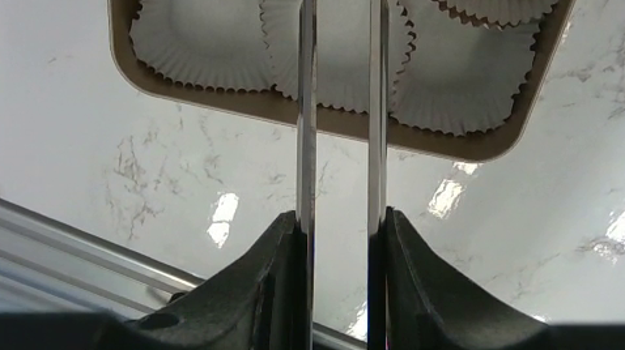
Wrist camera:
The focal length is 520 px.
depth at the box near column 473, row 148 (cm) = 24.1
required lateral move for the box = right
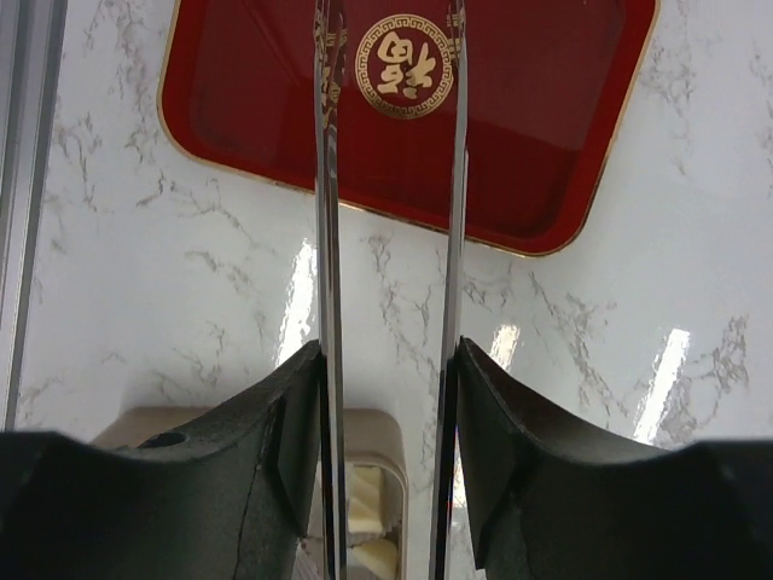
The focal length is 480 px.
depth at the gold emblem near column 404, row 73 (cm) = 26.2
required lateral move for the red tray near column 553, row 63 = right
